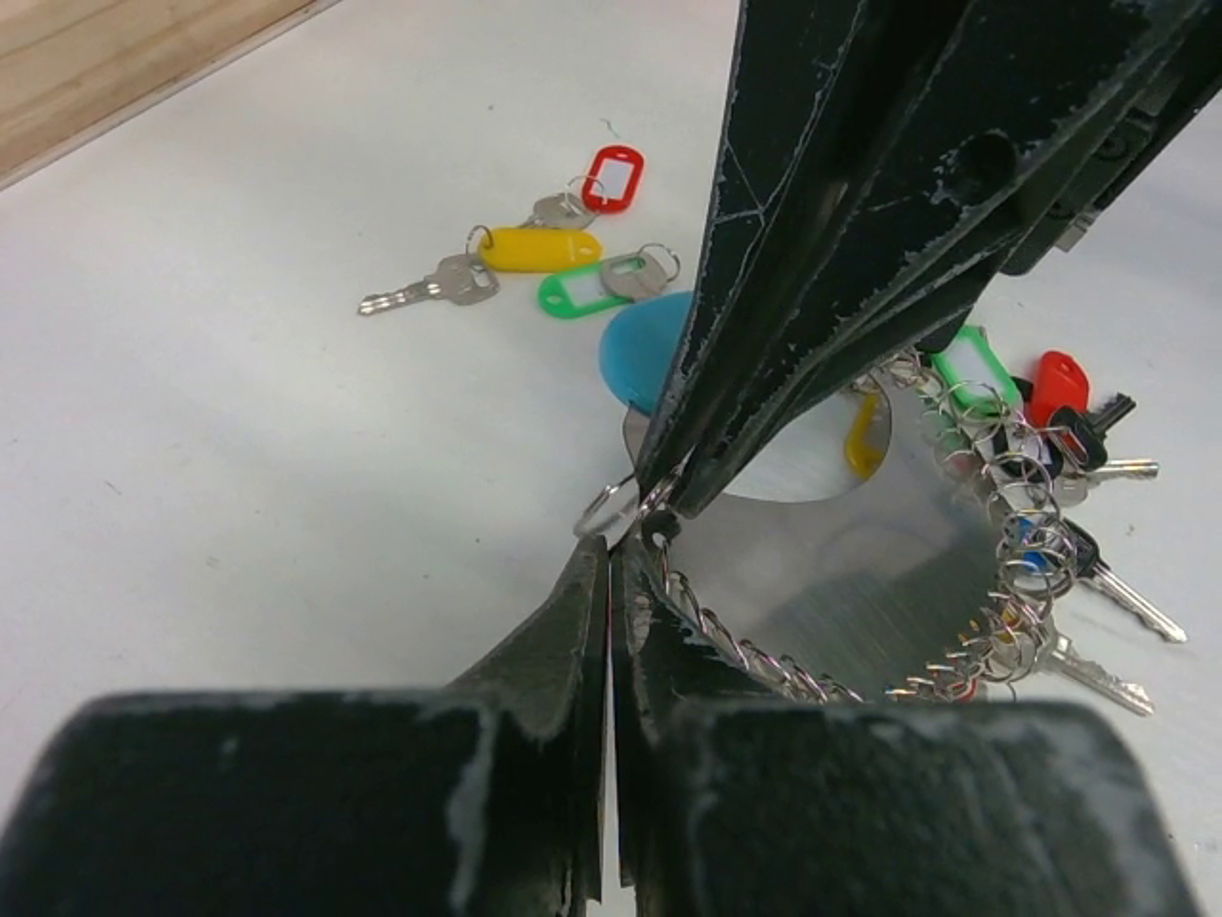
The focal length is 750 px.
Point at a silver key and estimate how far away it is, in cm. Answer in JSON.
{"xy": [461, 277], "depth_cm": 28.6}
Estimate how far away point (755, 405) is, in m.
0.126
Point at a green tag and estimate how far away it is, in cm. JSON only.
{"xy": [569, 295], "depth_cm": 28.6}
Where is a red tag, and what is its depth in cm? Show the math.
Location: (613, 180)
Edge pixels: (588, 170), (636, 188)
Span in the image = √((636 − 588)² + (188 − 170)²) = 51 px
Real span ≈ 2.3 cm
Depth = focal length × real span / span in the image = 750 × 2.3 / 51 = 33.8 cm
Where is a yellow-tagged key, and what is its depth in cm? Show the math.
Location: (531, 249)
Edge pixels: (480, 250), (600, 250)
Span in the image = 600 − 480 = 120 px
Real span ≈ 4.8 cm
Depth = focal length × real span / span in the image = 750 × 4.8 / 120 = 30.0 cm
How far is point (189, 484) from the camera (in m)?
0.229
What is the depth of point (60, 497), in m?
0.223
